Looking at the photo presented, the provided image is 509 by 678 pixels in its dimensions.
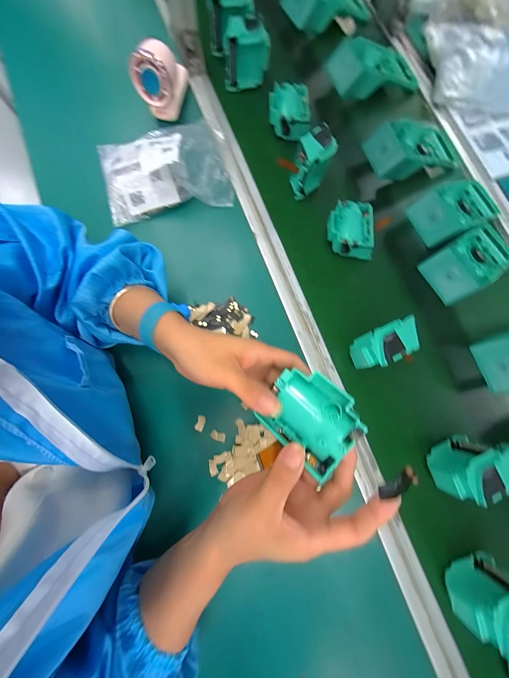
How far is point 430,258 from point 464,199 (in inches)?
6.64

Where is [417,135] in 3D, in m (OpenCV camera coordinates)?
(0.306, -0.382, 0.441)

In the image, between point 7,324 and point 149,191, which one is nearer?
point 7,324

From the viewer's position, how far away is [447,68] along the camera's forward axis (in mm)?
462

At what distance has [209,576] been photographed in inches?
7.59

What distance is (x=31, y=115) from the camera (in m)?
0.952

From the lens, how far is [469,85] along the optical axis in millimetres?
458

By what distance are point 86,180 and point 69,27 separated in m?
0.613

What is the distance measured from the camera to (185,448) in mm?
324

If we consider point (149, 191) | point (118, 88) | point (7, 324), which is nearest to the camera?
point (7, 324)

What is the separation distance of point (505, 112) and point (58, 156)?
1577mm

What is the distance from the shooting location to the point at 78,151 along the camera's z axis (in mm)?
1052

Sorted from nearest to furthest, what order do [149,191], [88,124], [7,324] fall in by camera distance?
1. [7,324]
2. [149,191]
3. [88,124]

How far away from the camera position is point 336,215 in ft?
1.226

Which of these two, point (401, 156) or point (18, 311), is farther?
point (401, 156)

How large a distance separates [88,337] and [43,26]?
3.455 ft

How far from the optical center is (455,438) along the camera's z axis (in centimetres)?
34.6

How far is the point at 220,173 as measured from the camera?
1.238 ft

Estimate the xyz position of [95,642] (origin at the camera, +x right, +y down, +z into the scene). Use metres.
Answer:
(-0.131, 0.251, 0.192)

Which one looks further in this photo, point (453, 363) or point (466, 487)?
point (453, 363)

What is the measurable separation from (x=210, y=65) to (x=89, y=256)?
0.493 metres

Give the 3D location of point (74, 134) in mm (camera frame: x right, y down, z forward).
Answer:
(-759, -857, 988)

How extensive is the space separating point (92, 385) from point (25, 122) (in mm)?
1436
